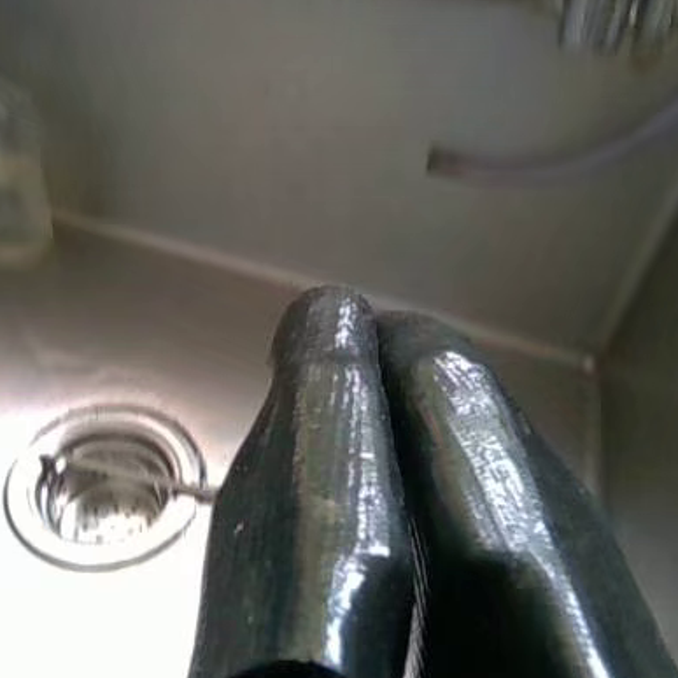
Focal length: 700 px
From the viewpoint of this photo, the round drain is 39.1 centimeters away.
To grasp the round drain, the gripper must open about 10.7 centimeters.
